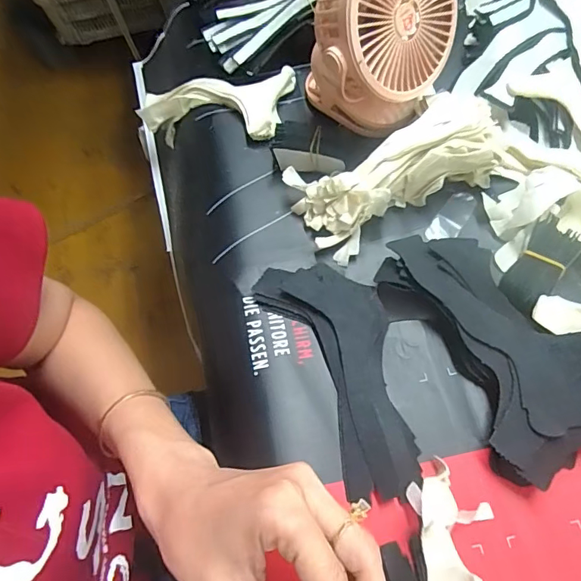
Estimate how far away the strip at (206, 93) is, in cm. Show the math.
Opposite edges: (136, 111), (293, 90)
True size: about 17.8 cm
Apparent size = sqrt((293 - 136)^2 + (111 - 90)^2) = 158 px
Focal length: about 470 px
Distance from the camera = focal length * true size / apparent size = 470 * 17.8 / 158 = 52.9 cm
